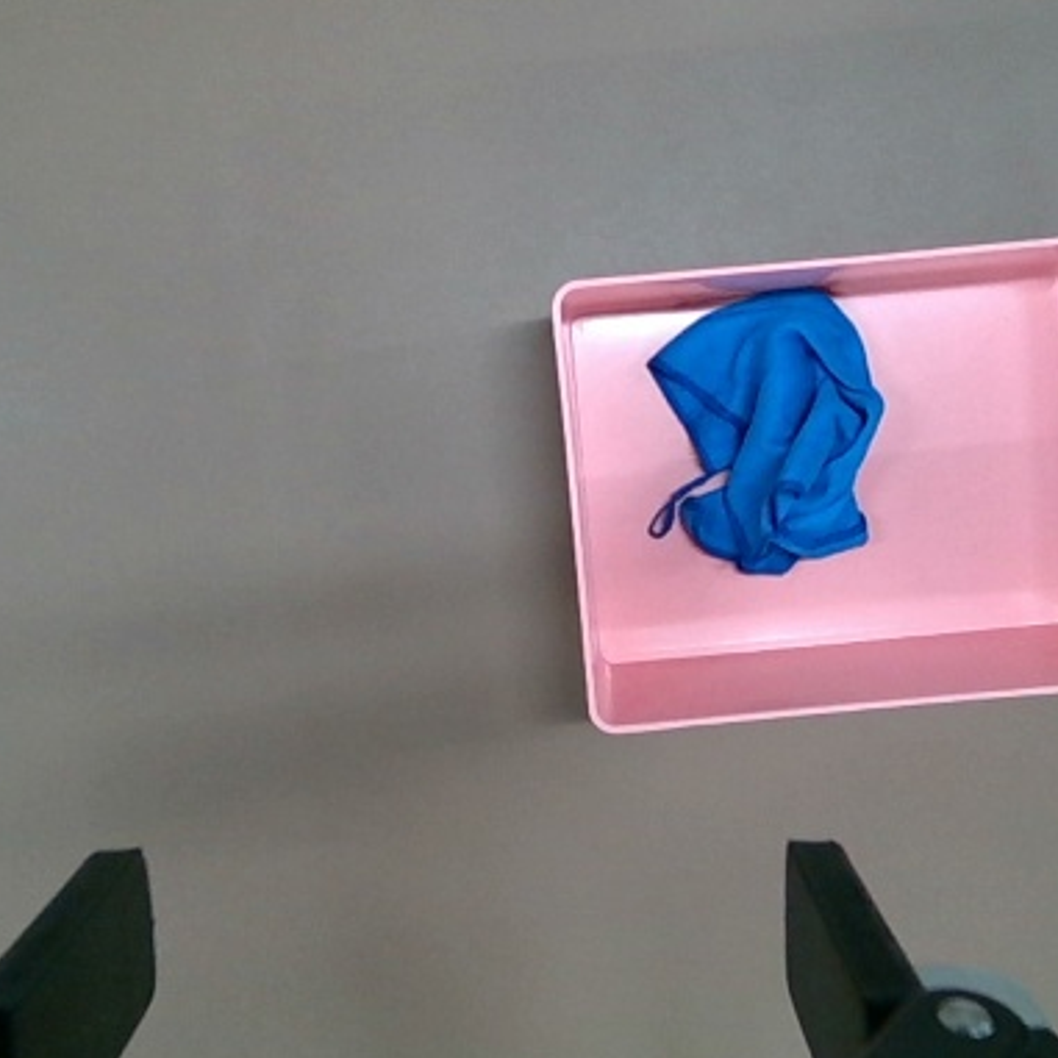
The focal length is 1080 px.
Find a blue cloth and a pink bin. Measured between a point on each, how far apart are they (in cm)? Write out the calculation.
Blue cloth: at (770, 392), depth ≈ 61.5 cm
Pink bin: at (1017, 573), depth ≈ 66.4 cm
Offset in the image plane ≈ 19.7 cm
Depth offset = 66.4 - 61.5 = 4.9 cm
Total distance = sqrt(offset in the image plane^2 + depth offset^2) = sqrt(19.7^2 + 4.9^2) = 20.3 cm
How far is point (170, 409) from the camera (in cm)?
66.2
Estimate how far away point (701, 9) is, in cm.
63.5
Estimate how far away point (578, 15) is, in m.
0.636
